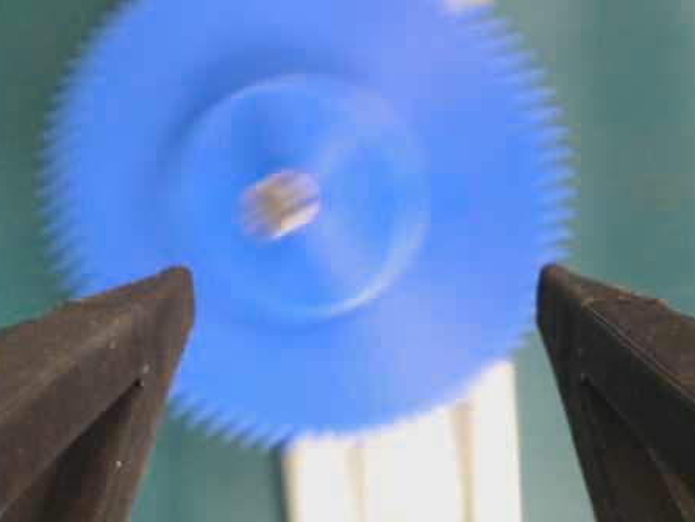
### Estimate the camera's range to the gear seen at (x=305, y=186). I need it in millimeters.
173 mm

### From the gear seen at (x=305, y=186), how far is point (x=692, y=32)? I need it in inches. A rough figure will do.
5 in

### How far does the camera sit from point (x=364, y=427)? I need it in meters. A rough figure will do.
0.19 m

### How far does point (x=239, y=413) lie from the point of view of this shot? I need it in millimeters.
190 mm

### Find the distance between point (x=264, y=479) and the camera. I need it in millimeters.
261 mm

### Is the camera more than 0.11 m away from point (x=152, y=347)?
yes

